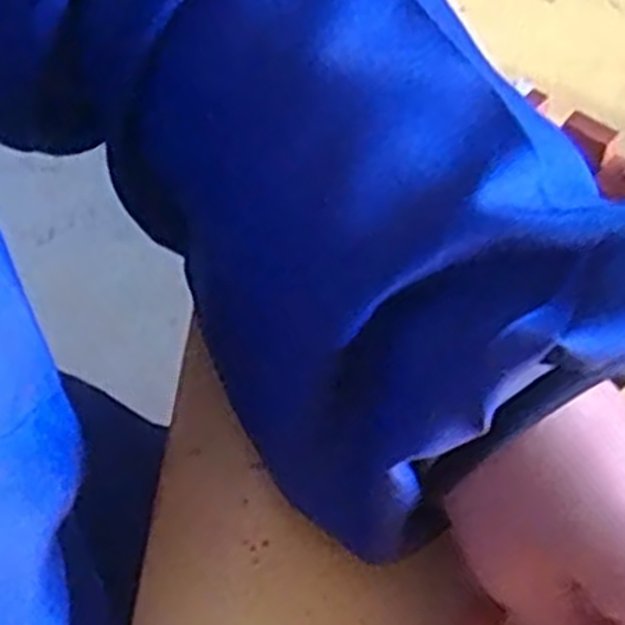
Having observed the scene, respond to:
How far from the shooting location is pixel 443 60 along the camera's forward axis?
0.812 ft

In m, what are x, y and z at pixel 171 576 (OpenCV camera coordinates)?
(-0.044, 0.084, 0.288)

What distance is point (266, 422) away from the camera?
281 millimetres

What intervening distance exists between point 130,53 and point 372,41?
0.258ft

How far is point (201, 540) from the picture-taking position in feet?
0.958

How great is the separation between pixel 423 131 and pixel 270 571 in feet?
0.456

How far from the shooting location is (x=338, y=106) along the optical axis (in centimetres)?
24.8

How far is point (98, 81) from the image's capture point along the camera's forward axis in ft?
1.035

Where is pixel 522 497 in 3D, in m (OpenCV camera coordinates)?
(0.052, 0.046, 0.223)

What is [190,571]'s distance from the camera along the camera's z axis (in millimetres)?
287

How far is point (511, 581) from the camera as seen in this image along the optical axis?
0.232 m

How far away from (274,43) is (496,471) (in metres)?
0.129

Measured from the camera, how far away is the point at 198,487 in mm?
305

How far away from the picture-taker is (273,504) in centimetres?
29.4

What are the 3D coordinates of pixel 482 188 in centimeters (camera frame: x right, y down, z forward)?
(4.1, -2.9, 22.4)
